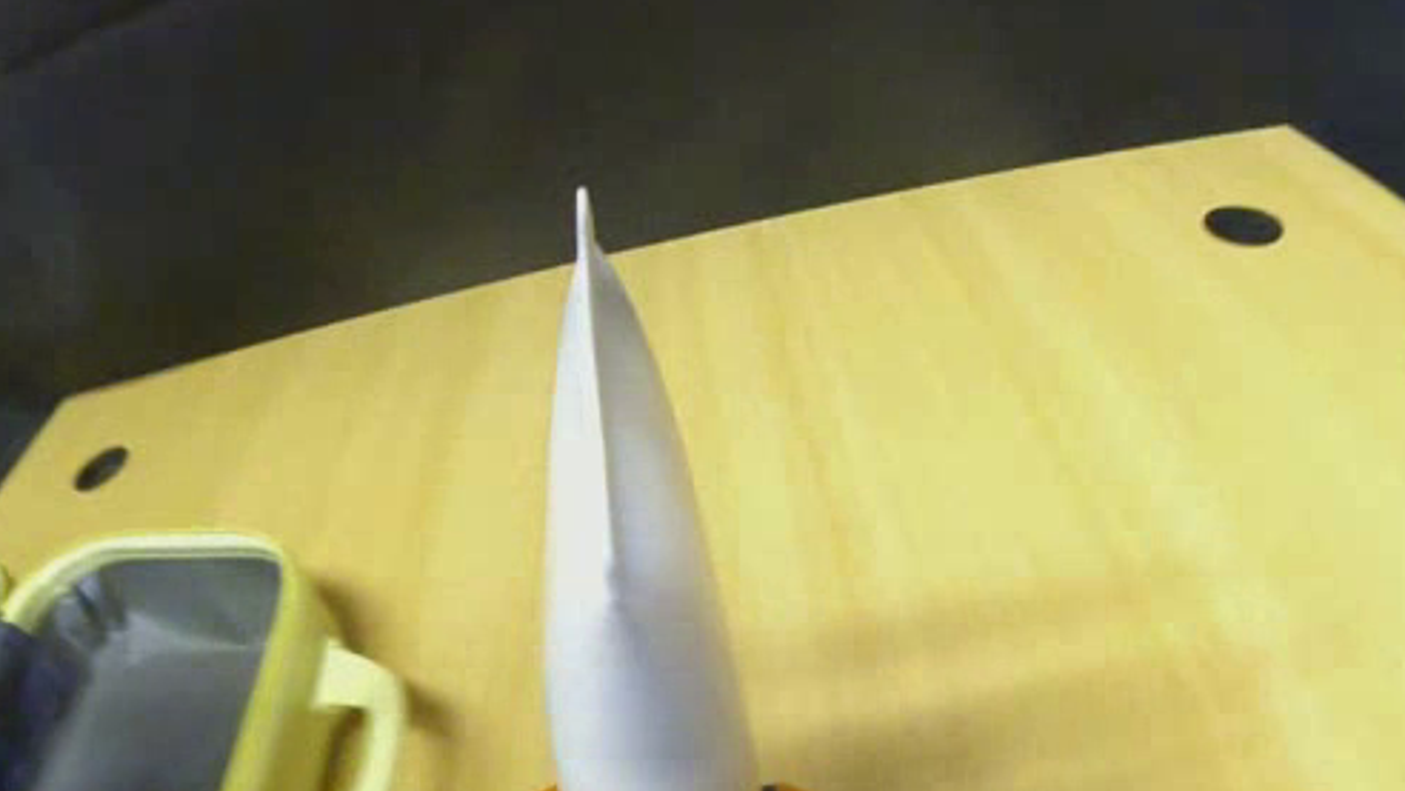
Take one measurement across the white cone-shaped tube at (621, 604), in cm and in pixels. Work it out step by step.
Real span ≈ 2.0 cm
Edges: (547, 619), (715, 586)
Span in the image = √((715 - 547)² + (619 - 586)²) = 171 px
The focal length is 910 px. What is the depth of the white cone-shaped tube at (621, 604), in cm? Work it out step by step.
Depth = focal length × real span / span in the image = 910 × 2.0 / 171 = 10.6 cm
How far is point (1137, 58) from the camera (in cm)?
52.2
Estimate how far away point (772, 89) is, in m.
0.538
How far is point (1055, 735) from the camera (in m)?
0.288
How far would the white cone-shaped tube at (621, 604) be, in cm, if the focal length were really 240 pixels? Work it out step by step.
Depth = focal length × real span / span in the image = 240 × 2.0 / 171 = 2.8 cm
